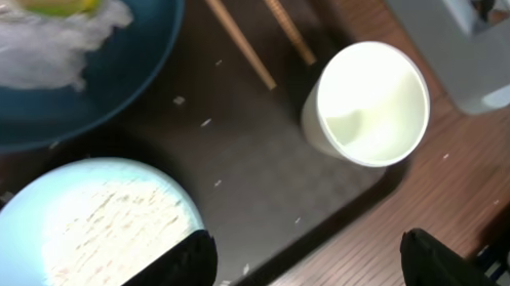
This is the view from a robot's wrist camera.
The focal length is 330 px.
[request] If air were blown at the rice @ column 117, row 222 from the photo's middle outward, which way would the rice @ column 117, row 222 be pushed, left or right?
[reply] Left
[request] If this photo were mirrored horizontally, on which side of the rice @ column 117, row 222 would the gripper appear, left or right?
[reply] Left
